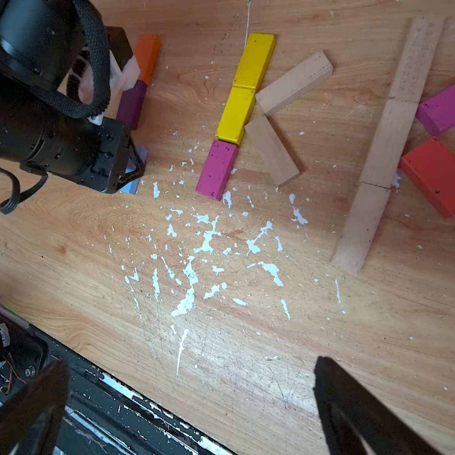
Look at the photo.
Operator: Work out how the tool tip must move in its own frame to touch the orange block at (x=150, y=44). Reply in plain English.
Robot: Move the gripper 2.5 inches left, 5.4 inches up and 14.2 inches forward.
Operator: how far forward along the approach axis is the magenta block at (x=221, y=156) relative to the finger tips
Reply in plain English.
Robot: I'd say 9.3 inches.
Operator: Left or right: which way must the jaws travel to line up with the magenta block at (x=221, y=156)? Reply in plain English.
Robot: Right!
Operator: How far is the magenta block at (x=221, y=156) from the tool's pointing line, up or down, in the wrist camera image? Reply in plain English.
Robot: 0.9 inches up in the wrist view.
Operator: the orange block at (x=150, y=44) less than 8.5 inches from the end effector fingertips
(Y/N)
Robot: N
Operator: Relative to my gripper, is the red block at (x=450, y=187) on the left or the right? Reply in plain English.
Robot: Right!
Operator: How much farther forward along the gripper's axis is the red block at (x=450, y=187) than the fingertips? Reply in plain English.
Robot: 5.7 inches in the pointing direction.
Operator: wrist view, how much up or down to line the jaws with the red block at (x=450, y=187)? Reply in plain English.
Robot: Estimate: 0.7 inches up.
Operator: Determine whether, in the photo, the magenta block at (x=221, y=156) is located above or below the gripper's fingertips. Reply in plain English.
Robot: In the photo, the magenta block at (x=221, y=156) is above the gripper's fingertips.
